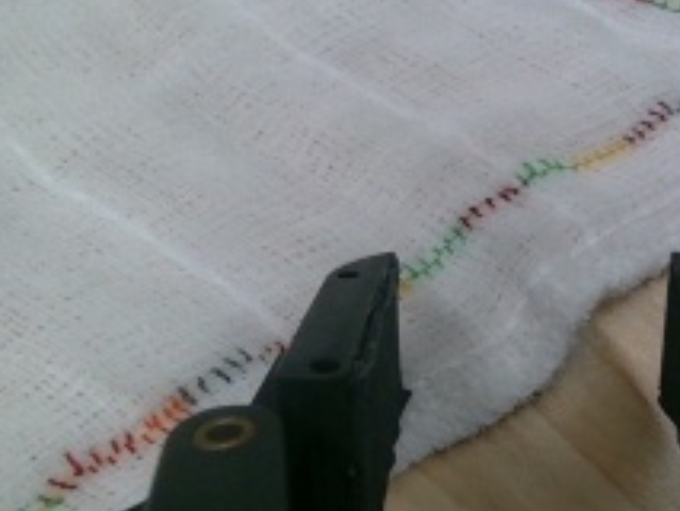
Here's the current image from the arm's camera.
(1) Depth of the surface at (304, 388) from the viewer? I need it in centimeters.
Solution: It's 7 cm away.
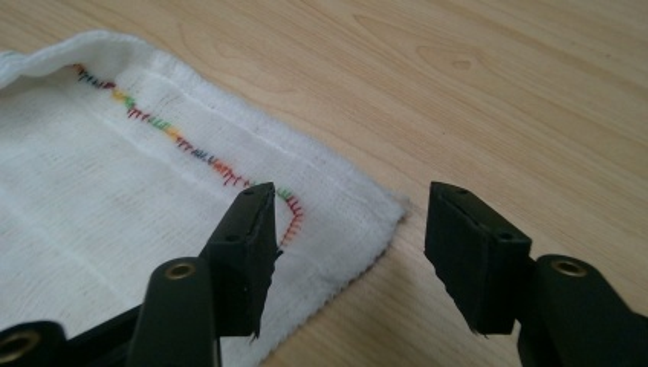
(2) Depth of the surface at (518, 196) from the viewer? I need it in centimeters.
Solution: It's 13 cm away.
